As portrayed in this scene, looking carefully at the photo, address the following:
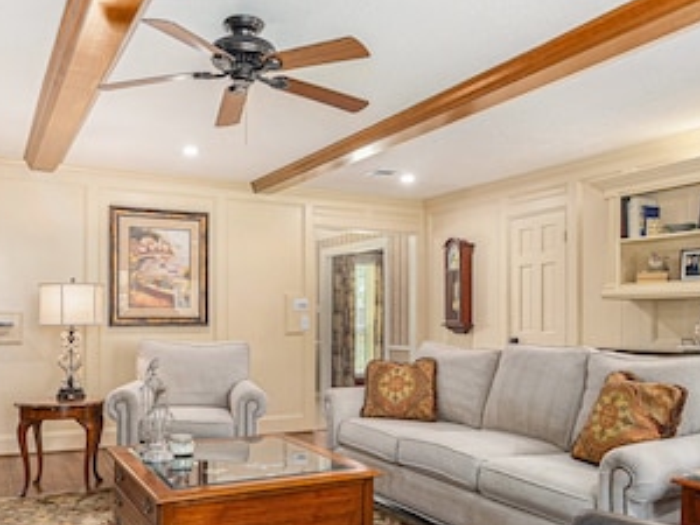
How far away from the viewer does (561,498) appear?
8.68 ft

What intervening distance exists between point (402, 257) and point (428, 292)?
1.45 feet

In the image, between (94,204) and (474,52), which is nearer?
(474,52)

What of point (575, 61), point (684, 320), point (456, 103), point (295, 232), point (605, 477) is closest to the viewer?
point (605, 477)

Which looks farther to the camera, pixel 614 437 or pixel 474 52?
pixel 474 52

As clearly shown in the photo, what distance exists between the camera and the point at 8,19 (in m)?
2.80

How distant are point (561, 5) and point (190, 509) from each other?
242 centimetres

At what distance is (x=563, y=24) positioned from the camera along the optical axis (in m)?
3.02

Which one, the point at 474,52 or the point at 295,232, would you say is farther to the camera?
the point at 295,232

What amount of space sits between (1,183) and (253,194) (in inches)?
81.9

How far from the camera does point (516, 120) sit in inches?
173

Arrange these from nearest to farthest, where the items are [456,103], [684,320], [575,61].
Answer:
[575,61] → [456,103] → [684,320]

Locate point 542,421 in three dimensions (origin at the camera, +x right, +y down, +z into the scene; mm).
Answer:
(943, 791, 3408)

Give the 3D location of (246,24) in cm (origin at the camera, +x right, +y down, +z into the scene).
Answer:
(-43, -96, 281)

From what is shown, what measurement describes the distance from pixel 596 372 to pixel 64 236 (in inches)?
160

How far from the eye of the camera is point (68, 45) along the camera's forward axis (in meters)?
2.88

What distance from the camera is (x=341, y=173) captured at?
5.86 meters

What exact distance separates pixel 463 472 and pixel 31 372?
3633mm

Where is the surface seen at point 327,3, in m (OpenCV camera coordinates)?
(-0.10, -1.01, 2.74)

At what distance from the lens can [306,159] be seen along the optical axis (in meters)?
5.32

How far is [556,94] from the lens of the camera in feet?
12.9

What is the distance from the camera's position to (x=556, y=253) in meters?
5.66

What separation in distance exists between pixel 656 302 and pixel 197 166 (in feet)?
11.8
